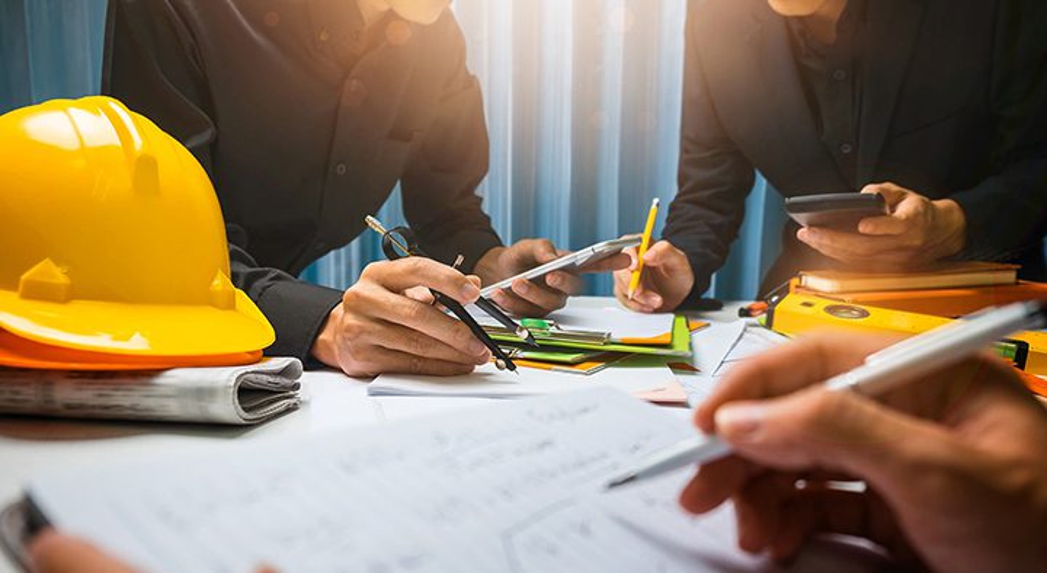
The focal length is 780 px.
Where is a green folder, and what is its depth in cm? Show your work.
Pixel: (614, 346)
Opposite edges: (492, 338), (690, 342)
Apparent size = √((690 − 492)² + (342 − 338)²) = 198 px
True size ≈ 16.8 cm
Depth = focal length × true size ÷ apparent size = 780 × 16.8 ÷ 198 = 66.2 cm
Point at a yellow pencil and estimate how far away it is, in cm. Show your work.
Pixel: (643, 247)
Opposite edges: (630, 298), (656, 199)
Apparent size = √((656 − 630)² + (298 − 199)²) = 102 px
True size ≈ 10.3 cm
Depth = focal length × true size ÷ apparent size = 780 × 10.3 ÷ 102 = 78.8 cm
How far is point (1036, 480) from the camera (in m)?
0.291
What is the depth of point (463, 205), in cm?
112.4
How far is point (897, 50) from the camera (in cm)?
98.6
